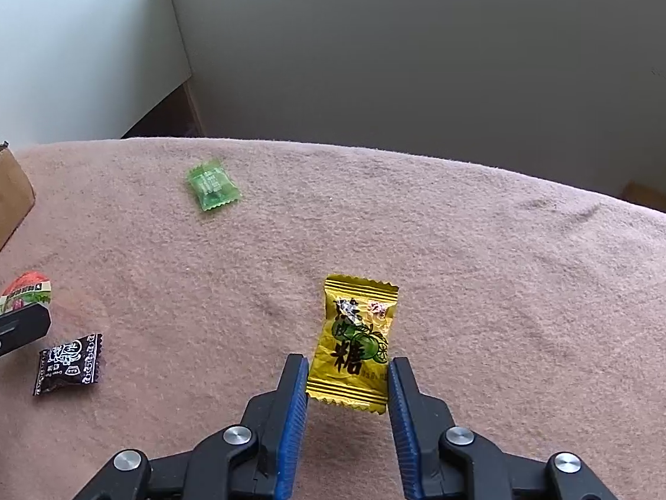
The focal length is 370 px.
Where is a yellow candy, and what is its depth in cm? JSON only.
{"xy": [349, 363], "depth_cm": 12.1}
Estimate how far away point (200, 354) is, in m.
0.154
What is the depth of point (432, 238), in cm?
18.5
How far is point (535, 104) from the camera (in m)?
0.537
